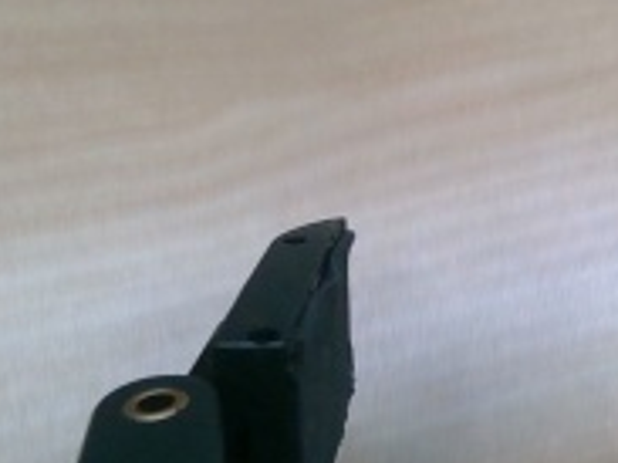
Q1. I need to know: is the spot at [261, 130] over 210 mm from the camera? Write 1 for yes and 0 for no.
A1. 0

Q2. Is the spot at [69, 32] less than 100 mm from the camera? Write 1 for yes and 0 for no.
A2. 0

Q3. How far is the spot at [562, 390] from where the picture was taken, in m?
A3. 0.131 m.

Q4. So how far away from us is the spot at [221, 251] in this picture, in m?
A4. 0.149 m.

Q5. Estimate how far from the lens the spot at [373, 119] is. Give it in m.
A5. 0.165 m.

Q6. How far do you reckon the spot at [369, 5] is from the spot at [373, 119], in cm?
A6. 3.7 cm.

